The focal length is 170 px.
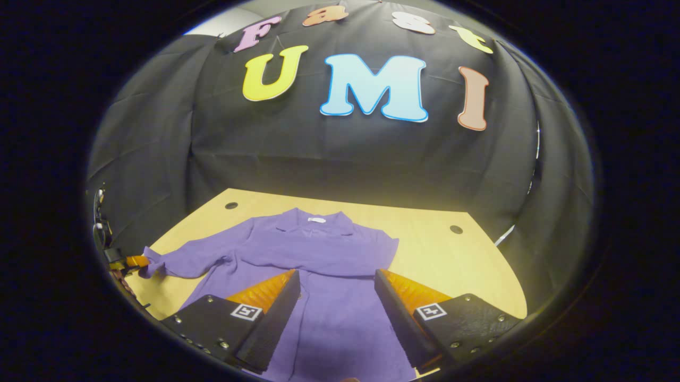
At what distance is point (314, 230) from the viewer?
18.61 inches

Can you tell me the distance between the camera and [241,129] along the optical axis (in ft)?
1.938

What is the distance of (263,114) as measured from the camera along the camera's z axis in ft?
1.828

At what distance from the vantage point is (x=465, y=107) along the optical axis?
409 millimetres

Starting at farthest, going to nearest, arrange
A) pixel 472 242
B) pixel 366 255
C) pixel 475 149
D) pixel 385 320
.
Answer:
pixel 475 149 > pixel 472 242 > pixel 366 255 > pixel 385 320

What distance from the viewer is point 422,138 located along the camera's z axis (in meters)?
0.502

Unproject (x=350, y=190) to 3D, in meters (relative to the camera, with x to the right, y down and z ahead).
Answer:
(0.035, -0.021, 0.650)

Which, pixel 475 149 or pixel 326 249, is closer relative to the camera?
pixel 326 249

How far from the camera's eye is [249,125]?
58.2 cm

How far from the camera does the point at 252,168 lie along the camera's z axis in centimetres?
66.8

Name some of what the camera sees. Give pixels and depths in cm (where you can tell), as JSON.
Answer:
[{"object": "purple button-up garment", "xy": [319, 265], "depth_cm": 33.7}, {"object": "wooden table", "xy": [457, 265], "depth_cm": 35.1}, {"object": "cuff", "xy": [151, 260]}]

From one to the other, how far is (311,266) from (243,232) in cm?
24.8

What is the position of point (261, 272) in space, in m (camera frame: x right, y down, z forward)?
(-0.175, 0.194, 0.312)

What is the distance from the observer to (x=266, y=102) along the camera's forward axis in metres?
0.533

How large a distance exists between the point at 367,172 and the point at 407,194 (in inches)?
7.21

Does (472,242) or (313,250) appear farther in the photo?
(472,242)

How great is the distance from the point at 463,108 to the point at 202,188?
132.1cm

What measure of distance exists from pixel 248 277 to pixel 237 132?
65.1cm
